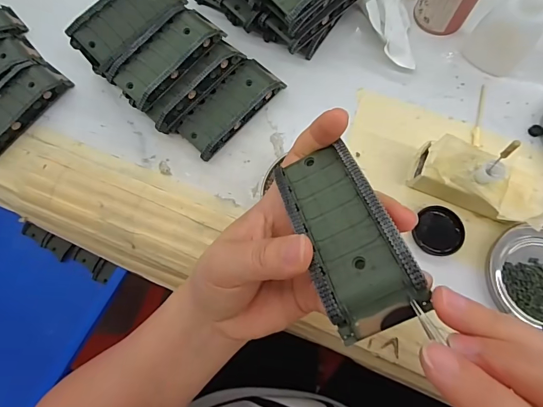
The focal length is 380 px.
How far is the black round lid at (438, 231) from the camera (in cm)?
28.1
